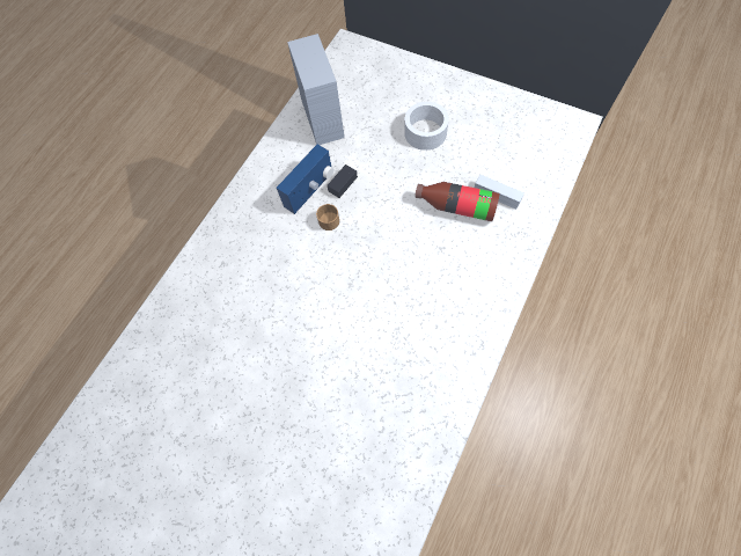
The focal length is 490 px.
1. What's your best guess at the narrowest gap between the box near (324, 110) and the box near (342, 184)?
89 mm
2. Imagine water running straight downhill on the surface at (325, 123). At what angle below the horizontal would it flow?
90 degrees
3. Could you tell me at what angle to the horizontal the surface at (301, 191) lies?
90 degrees
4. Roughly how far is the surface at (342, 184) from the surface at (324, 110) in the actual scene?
159 mm
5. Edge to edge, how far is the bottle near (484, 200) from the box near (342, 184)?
139 mm
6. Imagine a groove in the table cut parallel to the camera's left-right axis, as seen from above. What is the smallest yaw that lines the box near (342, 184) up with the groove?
54 degrees
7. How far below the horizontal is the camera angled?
67 degrees
